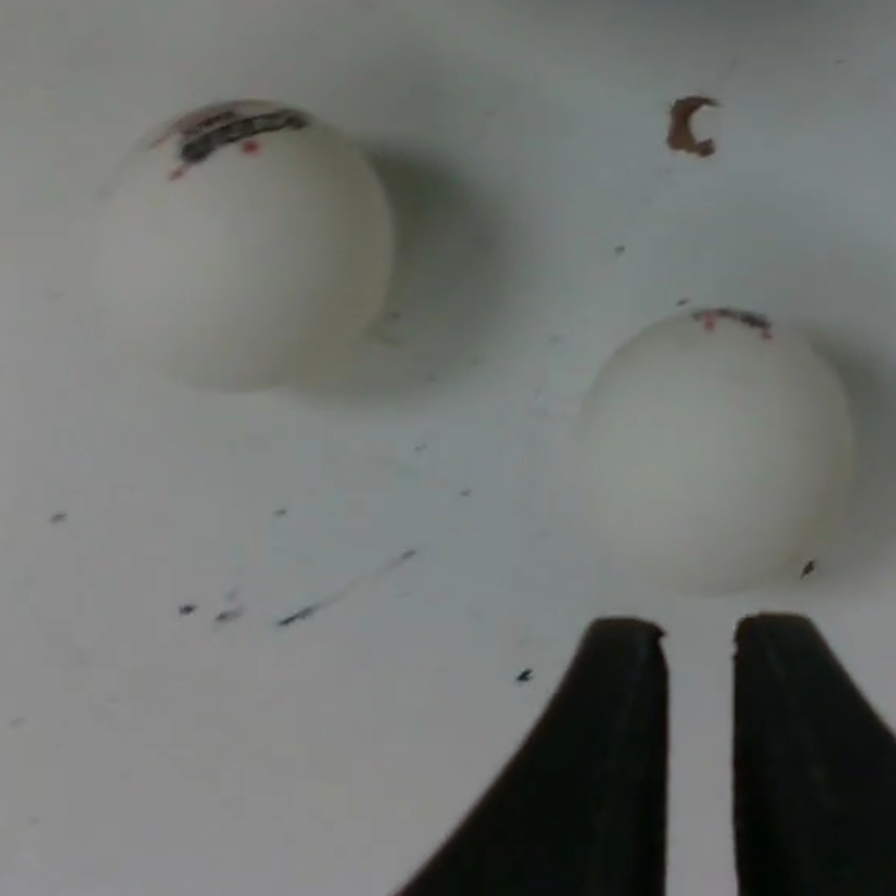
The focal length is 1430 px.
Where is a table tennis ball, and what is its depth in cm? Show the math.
Pixel: (713, 426)
Endpoints: (683, 315), (751, 584)
Apparent span = √((751 - 683)² + (584 - 315)²) = 277 px
Actual span ≈ 3.9 cm
Distance = focal length × actual span / apparent span = 1430 × 3.9 / 277 = 20.1 cm
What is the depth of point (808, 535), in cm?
20.2
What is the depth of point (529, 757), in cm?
9.1
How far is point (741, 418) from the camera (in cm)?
19.4
